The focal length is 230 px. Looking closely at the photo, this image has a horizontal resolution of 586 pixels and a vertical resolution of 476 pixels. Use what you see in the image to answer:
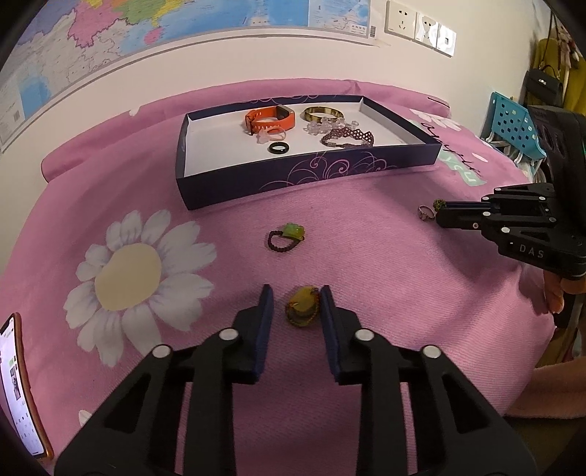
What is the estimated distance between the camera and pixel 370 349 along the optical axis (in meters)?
0.067

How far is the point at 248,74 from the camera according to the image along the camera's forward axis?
1.076 ft

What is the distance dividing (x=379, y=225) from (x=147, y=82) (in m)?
0.432

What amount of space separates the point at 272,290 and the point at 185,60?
0.405 m

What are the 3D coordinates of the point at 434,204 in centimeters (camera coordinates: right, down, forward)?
(12.5, -2.8, 17.3)

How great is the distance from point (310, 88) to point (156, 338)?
44.3 centimetres

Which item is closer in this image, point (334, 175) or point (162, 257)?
point (162, 257)

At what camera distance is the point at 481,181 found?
23.4 centimetres

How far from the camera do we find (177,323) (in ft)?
0.363

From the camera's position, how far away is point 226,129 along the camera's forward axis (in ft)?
0.893

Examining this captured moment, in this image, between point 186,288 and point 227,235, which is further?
point 227,235

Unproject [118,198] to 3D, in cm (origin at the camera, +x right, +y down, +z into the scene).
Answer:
(-18.5, -3.9, 18.0)

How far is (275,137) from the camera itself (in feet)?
0.836

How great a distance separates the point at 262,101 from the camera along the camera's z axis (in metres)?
0.288

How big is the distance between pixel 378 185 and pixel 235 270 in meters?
0.152

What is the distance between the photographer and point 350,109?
0.342m

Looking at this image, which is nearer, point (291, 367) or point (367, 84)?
point (291, 367)
